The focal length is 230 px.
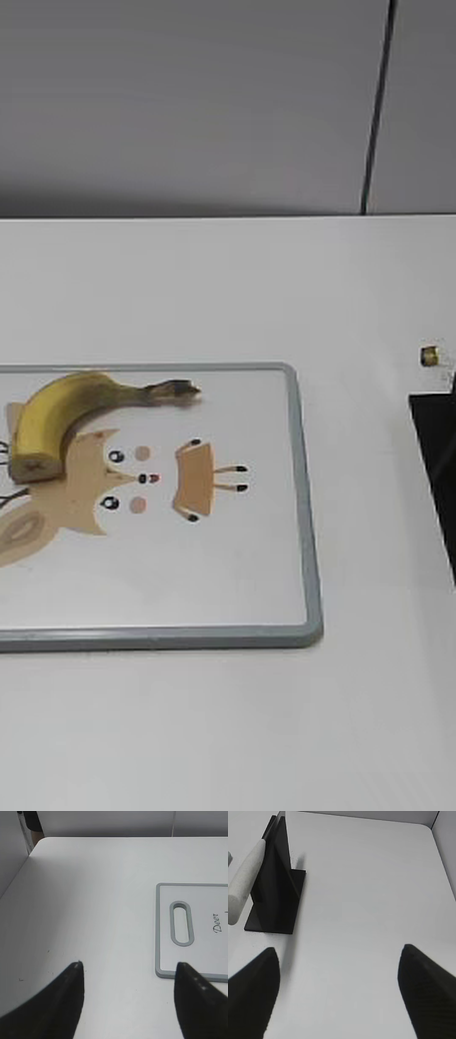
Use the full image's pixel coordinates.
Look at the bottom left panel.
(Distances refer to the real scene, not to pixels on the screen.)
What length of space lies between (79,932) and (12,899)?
0.20 meters

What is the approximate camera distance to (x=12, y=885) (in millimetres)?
578

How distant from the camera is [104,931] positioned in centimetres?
45.3

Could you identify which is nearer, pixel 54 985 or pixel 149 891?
pixel 54 985

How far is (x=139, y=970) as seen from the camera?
1.279 ft

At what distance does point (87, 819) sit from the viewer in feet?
2.27

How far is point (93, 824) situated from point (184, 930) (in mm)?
458

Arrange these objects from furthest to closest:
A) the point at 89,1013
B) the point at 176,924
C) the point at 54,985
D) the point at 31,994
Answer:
the point at 176,924, the point at 31,994, the point at 89,1013, the point at 54,985

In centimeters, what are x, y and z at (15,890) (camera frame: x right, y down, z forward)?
(-23.2, -8.1, 56.3)

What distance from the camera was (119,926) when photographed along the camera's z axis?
45.7 cm

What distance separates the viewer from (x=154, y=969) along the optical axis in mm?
388

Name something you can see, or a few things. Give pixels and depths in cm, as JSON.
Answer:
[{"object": "board", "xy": [218, 951], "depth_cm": 39.3}]

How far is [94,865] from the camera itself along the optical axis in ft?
1.97

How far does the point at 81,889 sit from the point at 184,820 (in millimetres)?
373

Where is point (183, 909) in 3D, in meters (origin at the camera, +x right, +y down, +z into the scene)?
(0.140, -0.031, 0.465)

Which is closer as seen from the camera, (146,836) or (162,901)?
(162,901)

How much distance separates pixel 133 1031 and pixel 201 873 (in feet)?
1.25

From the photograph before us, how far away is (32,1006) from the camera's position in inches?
3.14
